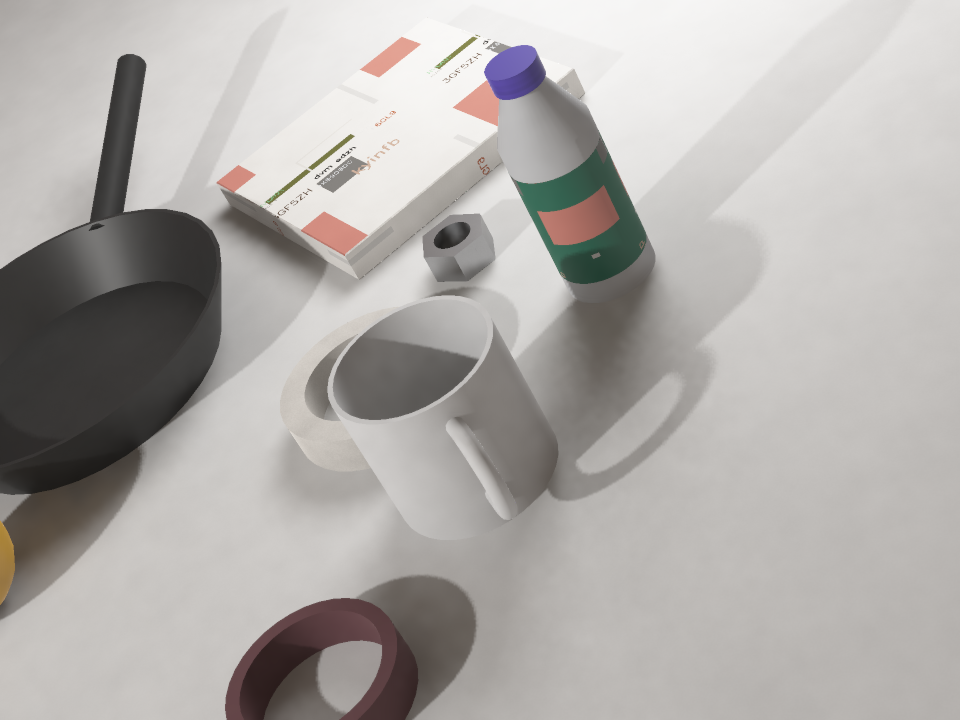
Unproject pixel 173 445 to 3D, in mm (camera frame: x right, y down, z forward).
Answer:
(-184, 51, 1116)

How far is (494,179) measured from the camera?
3.890 feet

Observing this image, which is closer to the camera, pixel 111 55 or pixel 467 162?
pixel 467 162

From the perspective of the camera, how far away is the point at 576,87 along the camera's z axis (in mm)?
1210

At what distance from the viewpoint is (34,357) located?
1.251m

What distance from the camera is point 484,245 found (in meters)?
1.112

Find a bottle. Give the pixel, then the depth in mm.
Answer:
(567,180), 993 mm

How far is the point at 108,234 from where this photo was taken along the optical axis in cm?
126.6

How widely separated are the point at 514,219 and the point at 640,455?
0.250 metres

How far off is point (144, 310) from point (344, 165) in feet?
0.539

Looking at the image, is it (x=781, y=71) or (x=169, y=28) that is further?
(x=169, y=28)

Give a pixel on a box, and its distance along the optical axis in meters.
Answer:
[382, 149], 1.228 meters

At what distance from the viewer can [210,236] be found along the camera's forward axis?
1.188 metres

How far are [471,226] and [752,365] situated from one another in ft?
0.766

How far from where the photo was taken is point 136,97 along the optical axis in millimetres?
1350

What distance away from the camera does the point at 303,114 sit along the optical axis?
4.293 ft

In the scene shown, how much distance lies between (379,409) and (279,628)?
13.1 cm

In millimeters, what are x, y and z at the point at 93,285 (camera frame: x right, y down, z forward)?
(-265, -51, 1276)
